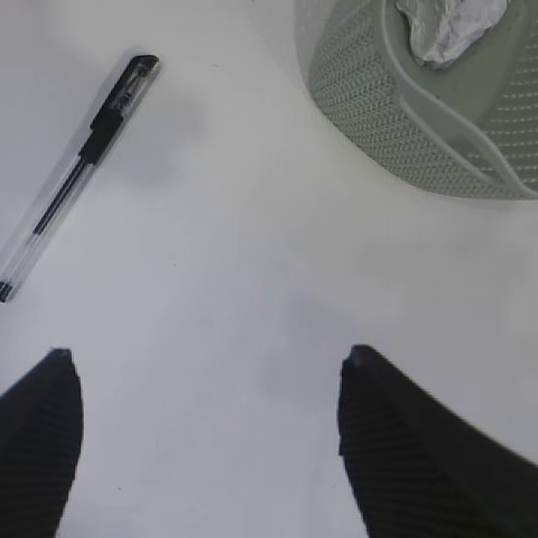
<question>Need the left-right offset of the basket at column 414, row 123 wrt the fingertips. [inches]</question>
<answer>right: 4.1 inches</answer>
